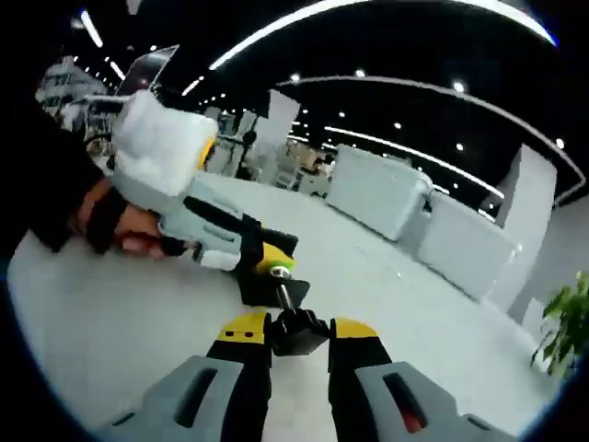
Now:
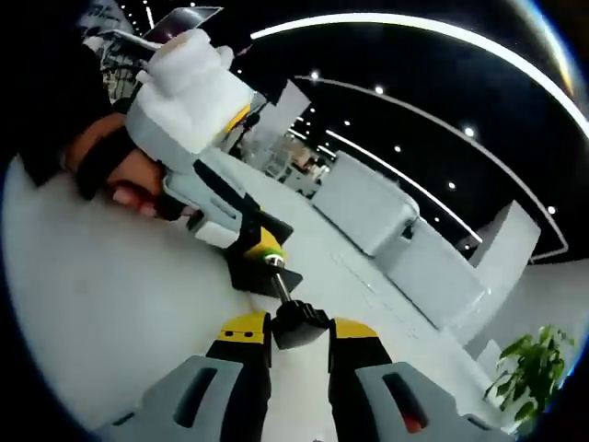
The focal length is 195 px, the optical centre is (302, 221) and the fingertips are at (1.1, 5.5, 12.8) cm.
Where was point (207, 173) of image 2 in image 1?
[200, 206]
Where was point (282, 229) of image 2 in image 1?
[286, 240]
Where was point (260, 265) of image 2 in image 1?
[268, 278]
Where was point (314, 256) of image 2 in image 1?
[335, 256]
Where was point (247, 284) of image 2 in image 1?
[256, 299]
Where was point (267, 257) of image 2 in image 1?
[273, 270]
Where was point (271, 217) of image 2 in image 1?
[271, 232]
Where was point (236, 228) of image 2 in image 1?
[237, 250]
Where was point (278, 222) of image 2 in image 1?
[280, 234]
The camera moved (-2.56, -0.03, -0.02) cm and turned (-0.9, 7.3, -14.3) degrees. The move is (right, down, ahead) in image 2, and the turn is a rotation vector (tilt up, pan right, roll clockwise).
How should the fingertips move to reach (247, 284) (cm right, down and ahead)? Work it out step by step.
Match in image 1: (256, 299)
Lens distortion: small
Corrected for the turn = (256, 299) rotated by (0.9, -7.3, 14.3) degrees = (211, 282)
Shift in x = 211 − 247 = -36 px
Pixels from centre = 211 − 302 = -91 px
Depth = (focal length × move right − pixels from centre × move ahead) / shift = (195 × (-2.56) − (-91) × (-0.02)) / (-36) = (-499.2 − 1.82) / (-36) = -501.02 / (-36) = 13.9 cm
Right of the camera ≈ -4.2 cm
Down from the camera ≈ 4.8 cm
Offset = (right, down, depth) − fingertips = (-4.2, 4.8, 13.9) − (1.1, 5.5, 12.8) = (-5.3, -0.7, 1.1) cm
Between the fingers? no
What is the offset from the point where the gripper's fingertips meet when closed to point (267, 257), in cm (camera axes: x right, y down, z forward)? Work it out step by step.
Match in image 1: (273, 270)
Lens distortion: small
Corrected for the turn = (273, 270) rotated by (0.9, -7.3, 14.3) degrees = (236, 256)
Shift in x = 236 − 267 = -31 px
Pixels from centre = 236 − 302 = -66 px
Depth = (focal length × move right − pixels from centre × move ahead) / shift = (195 × (-2.56) − (-66) × (-0.02)) / (-31) = (-499.2 − 1.32) / (-31) = -500.52 / (-31) = 16.1 cm
Right of the camera = (x − centre x) × depth / focal length = (267 − 302) × 16.1 / 195 = -2.9 cm
Down from the camera = (y − centre y) × depth / focal length = (257 − 221) × 16.1 / 195 = 3.0 cm
Offset = (right, down, depth) − fingertips = (-2.9, 3.0, 16.1) − (1.1, 5.5, 12.8) = (-4.0, -2.5, 3.3) cm
Between the fingers? no
